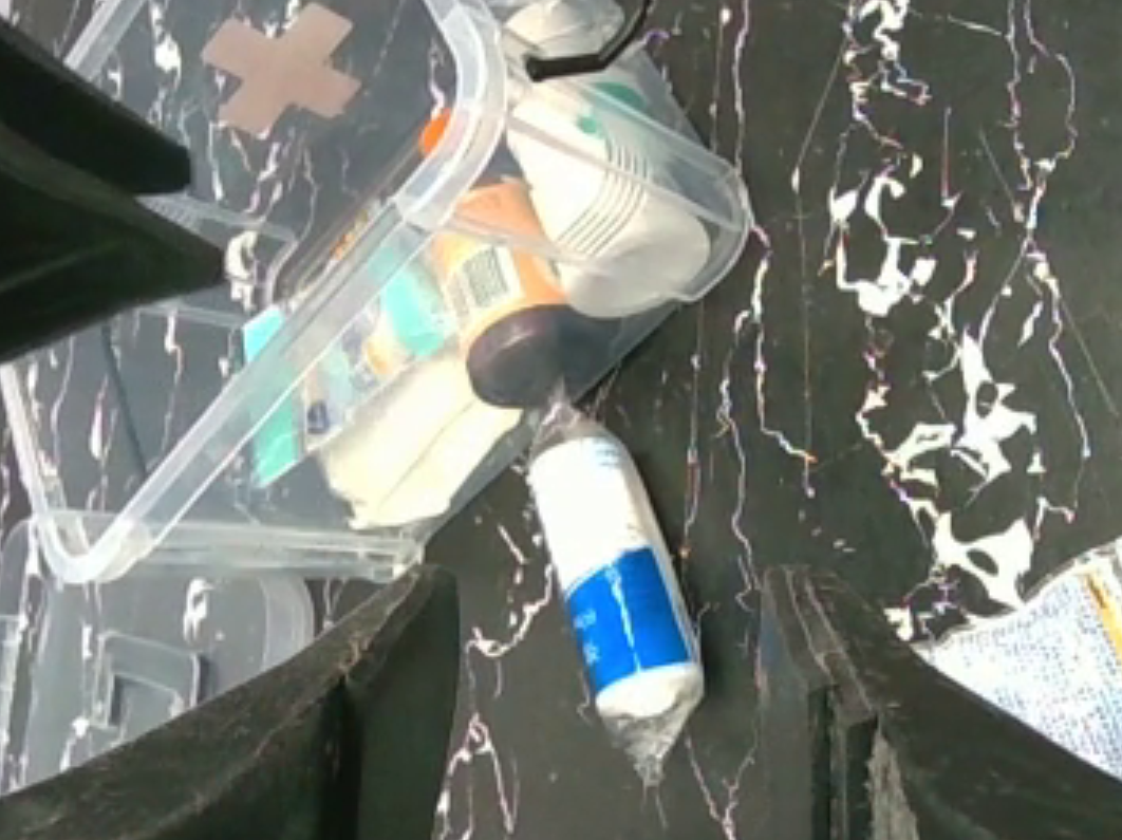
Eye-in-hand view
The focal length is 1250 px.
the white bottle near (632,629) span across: 0.03 m.
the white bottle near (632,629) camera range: 0.36 m.
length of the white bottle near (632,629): 0.11 m.
